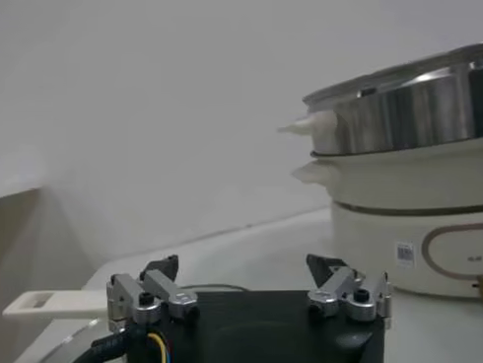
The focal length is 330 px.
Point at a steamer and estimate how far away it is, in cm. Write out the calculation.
Position in the image: (441, 108)
Opposite edges: (405, 64), (470, 296)
Size in the image = sqrt((470 - 405)**2 + (296 - 64)**2) = 241 px
Real size ~ 21.2 cm
Depth = focal length * real size / size in the image = 330 * 21.2 / 241 = 29.0 cm
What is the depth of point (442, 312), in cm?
29.3
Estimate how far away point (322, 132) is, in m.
0.361
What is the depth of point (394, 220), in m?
0.312
